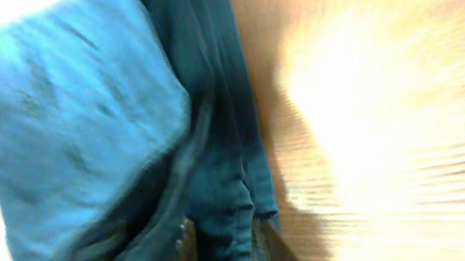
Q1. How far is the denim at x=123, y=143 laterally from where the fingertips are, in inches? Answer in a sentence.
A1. Measured left/right from the fingertips, the denim at x=123, y=143 sits 3 in left.

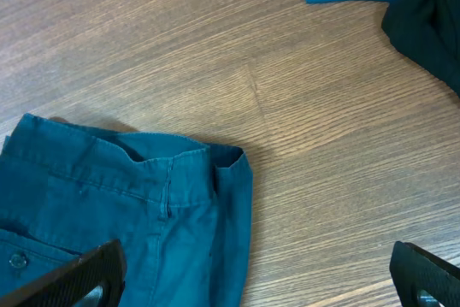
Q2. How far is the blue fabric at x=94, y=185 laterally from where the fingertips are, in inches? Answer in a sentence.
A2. Measured left/right from the fingertips, the blue fabric at x=94, y=185 sits 7 in left.

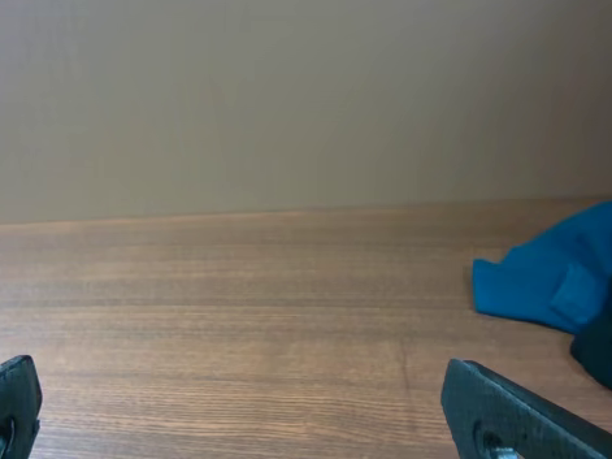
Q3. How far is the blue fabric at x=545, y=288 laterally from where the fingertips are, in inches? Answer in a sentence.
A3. Measured left/right from the fingertips, the blue fabric at x=545, y=288 sits 11 in right.

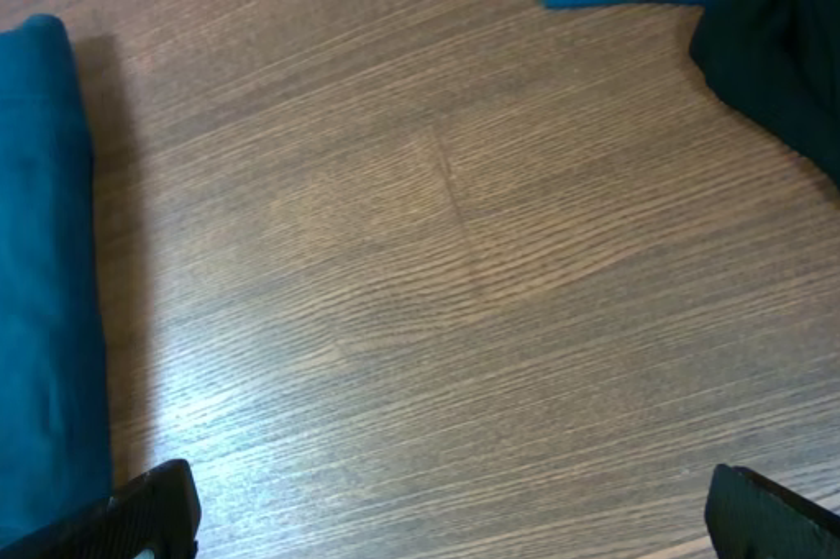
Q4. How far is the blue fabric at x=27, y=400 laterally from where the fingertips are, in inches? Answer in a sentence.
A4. Measured left/right from the fingertips, the blue fabric at x=27, y=400 sits 8 in left.

